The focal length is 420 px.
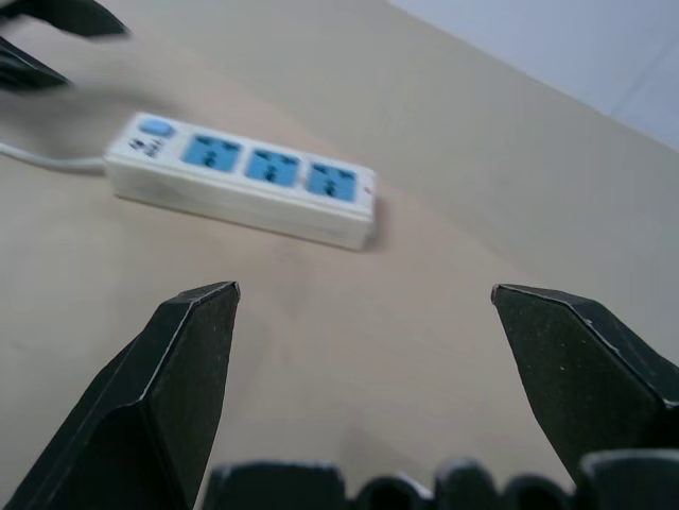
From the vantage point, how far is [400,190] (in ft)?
1.218

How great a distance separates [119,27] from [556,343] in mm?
344

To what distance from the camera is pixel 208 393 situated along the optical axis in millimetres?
79

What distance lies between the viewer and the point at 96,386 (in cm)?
6.1

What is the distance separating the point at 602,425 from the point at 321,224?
23.6cm

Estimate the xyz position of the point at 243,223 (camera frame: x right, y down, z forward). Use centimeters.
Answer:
(-6.4, -2.2, 29.6)

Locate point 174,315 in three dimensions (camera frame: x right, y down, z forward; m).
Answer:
(-0.028, 0.011, 0.074)

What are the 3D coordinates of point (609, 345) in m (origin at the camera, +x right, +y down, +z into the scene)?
(0.044, 0.014, 0.066)

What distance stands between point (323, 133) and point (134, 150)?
186mm

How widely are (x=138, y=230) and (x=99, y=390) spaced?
0.233m

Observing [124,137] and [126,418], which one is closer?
[126,418]

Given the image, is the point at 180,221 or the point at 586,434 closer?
the point at 586,434

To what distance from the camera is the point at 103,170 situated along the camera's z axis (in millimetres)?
296

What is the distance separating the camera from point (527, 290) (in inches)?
3.54

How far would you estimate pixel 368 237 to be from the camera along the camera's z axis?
1.057 ft

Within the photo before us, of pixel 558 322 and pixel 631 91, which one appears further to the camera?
pixel 631 91

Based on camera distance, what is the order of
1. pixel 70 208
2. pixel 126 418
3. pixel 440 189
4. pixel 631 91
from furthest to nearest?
pixel 631 91 → pixel 440 189 → pixel 70 208 → pixel 126 418

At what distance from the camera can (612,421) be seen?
0.064 meters

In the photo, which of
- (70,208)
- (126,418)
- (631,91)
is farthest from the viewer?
(631,91)

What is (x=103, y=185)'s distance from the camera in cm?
28.7

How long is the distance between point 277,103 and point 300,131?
0.167 ft

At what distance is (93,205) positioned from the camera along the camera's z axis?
27.4cm

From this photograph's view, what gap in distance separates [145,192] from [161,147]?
0.106ft
